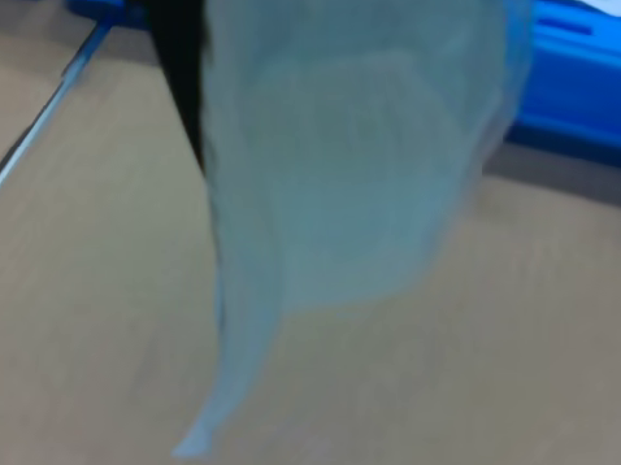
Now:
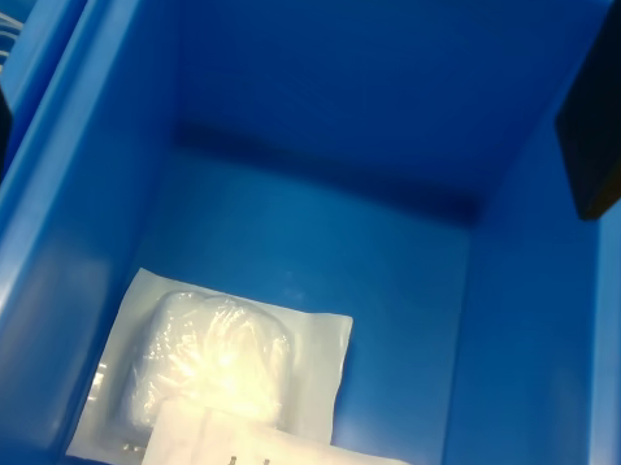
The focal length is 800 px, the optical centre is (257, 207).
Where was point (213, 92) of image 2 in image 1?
out of view
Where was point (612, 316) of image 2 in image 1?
out of view
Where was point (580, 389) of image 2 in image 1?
out of view
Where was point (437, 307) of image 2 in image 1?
out of view
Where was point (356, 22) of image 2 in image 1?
out of view
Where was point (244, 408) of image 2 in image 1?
out of view
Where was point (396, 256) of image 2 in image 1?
out of view
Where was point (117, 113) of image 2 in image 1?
out of view
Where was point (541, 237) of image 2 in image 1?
out of view
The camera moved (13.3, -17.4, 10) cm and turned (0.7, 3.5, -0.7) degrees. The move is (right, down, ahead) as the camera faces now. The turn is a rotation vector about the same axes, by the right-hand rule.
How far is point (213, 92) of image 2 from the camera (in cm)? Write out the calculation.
Match in image 1: out of view, so can't triangulate
Depth ≈ 31.1 cm
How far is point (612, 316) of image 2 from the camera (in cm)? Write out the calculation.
Match in image 1: out of view, so can't triangulate
Depth ≈ 18.7 cm
